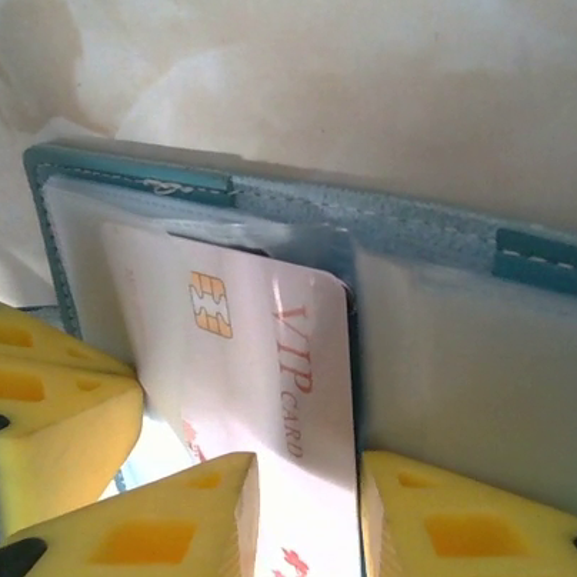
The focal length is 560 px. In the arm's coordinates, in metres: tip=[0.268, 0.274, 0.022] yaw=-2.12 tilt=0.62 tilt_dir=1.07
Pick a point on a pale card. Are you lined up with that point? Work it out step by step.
Pale card: at (264, 346)
Where the gripper would land if it went straight down: (322, 466)
Offset right in the picture ≈ -0.013 m
Offset up in the picture ≈ 0.020 m
Picture right, in the arm's axes = (cos(yaw), sin(yaw)) = (cos(-2.12), sin(-2.12)) = (-0.522, -0.853)
Picture up, in the arm's axes = (-sin(yaw), cos(yaw)) = (0.853, -0.522)
Move = offset right × picture right + offset up × picture up = -0.013 × (-0.522, -0.853) + 0.020 × (0.853, -0.522) = (0.024, 0.001) m
New position = tip + move = (0.268, 0.274) + (0.024, 0.001) = (0.292, 0.275) m
Length of the move = √(0.024² + 0.001²) = 0.024 m
Lined up (within 0.02 m)? 0.024 ≥ 0.02, so no
